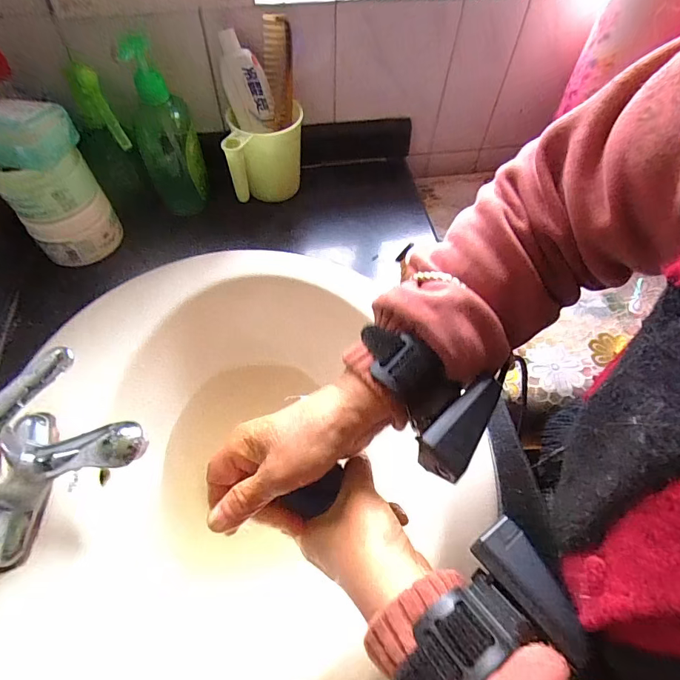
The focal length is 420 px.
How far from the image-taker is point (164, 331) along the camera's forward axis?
0.452 m

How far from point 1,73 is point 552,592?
63.4 centimetres

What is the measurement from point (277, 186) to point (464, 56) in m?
0.288

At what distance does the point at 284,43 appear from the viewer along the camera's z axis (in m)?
0.468

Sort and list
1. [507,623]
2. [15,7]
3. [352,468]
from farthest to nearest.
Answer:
[15,7], [352,468], [507,623]

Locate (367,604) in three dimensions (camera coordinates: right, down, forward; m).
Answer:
(0.015, 0.141, 0.226)

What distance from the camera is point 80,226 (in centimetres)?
45.8

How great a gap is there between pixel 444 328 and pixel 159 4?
0.453 meters

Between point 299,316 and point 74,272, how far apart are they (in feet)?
0.860

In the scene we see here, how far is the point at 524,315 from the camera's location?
0.284 m

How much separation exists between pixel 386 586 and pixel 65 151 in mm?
470

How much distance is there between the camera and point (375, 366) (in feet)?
0.857

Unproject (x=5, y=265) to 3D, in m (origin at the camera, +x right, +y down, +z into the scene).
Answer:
(-0.348, -0.077, 0.441)

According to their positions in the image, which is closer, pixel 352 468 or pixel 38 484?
pixel 352 468

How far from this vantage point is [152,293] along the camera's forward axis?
1.533 feet

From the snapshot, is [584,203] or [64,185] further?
[64,185]

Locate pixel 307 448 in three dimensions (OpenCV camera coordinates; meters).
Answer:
(-0.019, 0.064, 0.251)

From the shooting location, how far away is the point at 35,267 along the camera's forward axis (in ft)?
1.518

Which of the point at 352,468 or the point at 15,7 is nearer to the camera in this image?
the point at 352,468

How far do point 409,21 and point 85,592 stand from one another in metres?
0.637

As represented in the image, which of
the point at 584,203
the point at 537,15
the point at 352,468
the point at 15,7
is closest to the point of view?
the point at 584,203

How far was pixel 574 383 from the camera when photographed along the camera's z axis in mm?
451

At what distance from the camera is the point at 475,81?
0.564 meters
